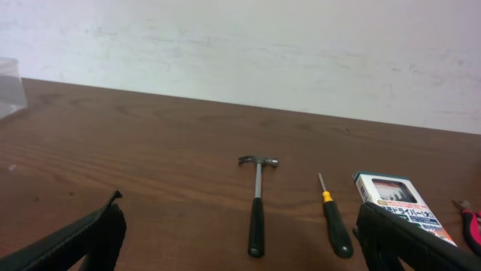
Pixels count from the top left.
quick check: the hammer left or right of the tool tip right
I need to line up with the screwdriver. How far sideways? Report lengths in centimeters. Round it. Count left as positive. -12
how far away is the hammer from the camera in this shot
Report lengths in centimeters. Round it. 41
In the gripper's own coordinates, how far up or down is the screwdriver from its approach axis? Report lengths in centimeters. Round it. Count up as positive. -16
how much further forward from the gripper tips to the screwdriver
Report lengths in centimeters. Round it. 14
